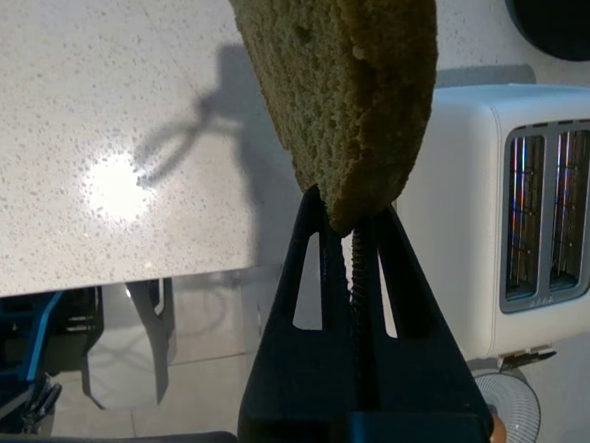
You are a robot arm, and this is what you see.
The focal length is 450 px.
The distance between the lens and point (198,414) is 1293mm.
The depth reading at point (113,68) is 396mm.
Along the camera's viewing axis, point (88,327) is 1058mm out.
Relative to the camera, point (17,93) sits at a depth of 383mm.
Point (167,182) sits 431mm from the camera.
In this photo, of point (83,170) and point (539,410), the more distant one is point (539,410).
